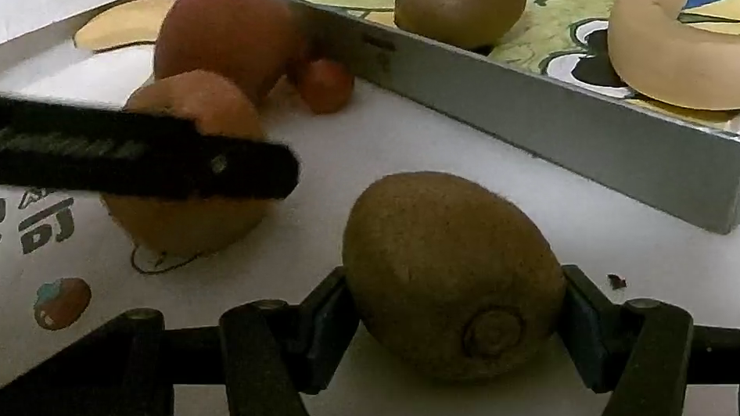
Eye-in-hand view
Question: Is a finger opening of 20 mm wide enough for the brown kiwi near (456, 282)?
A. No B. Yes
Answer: A. No

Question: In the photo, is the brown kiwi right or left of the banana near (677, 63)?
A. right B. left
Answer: B. left

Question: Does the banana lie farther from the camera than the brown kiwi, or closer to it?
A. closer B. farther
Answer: B. farther

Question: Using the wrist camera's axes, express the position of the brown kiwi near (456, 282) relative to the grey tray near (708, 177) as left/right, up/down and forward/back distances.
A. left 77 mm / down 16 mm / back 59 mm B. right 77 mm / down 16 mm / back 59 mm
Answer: A. left 77 mm / down 16 mm / back 59 mm

